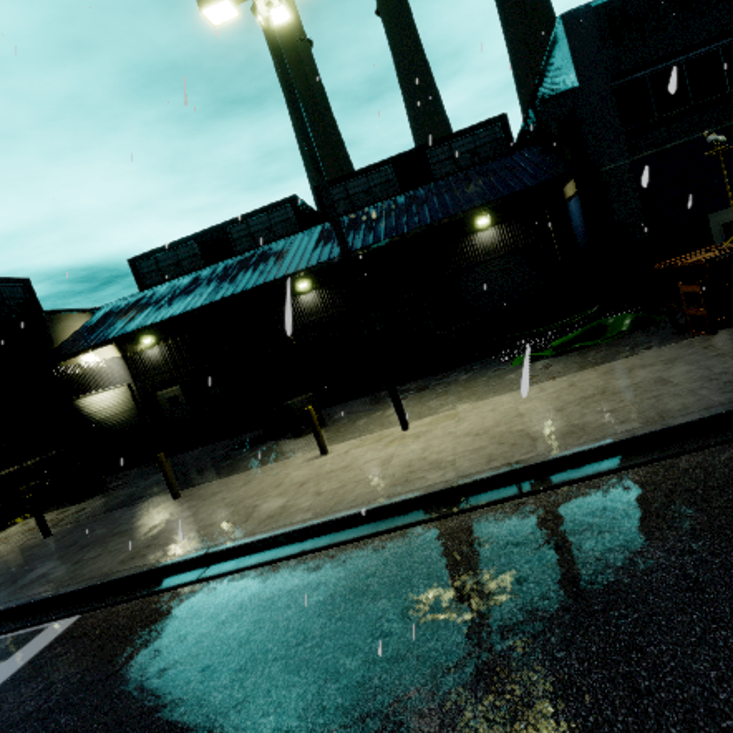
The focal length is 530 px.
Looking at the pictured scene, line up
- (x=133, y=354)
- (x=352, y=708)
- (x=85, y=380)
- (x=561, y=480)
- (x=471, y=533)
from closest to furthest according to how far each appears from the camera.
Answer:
(x=352, y=708)
(x=471, y=533)
(x=561, y=480)
(x=85, y=380)
(x=133, y=354)

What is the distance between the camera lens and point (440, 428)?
37.0 feet

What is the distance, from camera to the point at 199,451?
22.2 meters

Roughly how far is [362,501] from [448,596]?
3.18m

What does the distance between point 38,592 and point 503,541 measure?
8268 mm

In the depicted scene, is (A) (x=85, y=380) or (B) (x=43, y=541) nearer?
(B) (x=43, y=541)

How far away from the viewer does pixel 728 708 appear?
9.65ft

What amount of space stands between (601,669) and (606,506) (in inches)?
103

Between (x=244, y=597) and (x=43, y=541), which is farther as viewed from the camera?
(x=43, y=541)

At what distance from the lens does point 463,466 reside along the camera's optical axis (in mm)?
8251

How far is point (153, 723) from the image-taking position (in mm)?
4920

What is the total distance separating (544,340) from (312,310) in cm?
1343

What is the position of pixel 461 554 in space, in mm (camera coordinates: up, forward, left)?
(-2207, 6007, -1126)

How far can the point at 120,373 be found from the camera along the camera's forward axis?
29604 millimetres

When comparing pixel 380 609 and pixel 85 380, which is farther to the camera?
pixel 85 380

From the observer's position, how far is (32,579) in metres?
10.6

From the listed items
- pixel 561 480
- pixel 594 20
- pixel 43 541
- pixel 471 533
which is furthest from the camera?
pixel 594 20

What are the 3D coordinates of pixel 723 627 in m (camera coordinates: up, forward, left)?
(-1.89, 3.55, -2.59)

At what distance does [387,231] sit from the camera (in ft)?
71.3

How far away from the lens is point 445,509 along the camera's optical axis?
7.30 meters

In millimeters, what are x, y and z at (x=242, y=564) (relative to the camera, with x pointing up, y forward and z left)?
(-2998, 7963, 1830)

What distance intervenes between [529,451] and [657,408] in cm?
206

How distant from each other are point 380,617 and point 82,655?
170 inches
